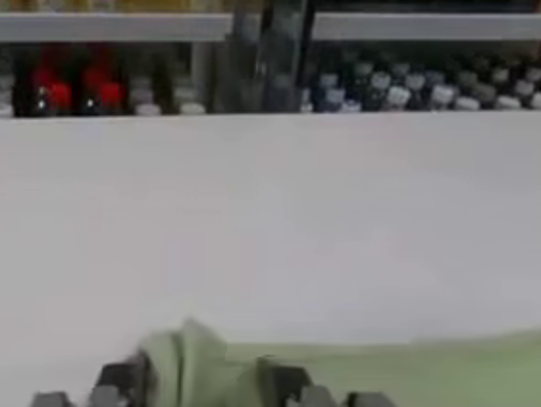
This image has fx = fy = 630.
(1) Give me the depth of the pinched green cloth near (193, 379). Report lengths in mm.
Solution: Approximately 245 millimeters.
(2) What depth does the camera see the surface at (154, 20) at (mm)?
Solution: Approximately 882 millimeters.
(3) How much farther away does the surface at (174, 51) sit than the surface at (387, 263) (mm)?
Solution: Approximately 866 millimeters.
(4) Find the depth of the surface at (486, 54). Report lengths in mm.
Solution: Approximately 1383 millimeters.
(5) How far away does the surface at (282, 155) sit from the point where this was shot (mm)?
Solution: Approximately 400 millimeters.
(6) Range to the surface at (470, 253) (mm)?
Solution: Approximately 338 millimeters.
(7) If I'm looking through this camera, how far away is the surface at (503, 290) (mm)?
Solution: Approximately 316 millimeters.
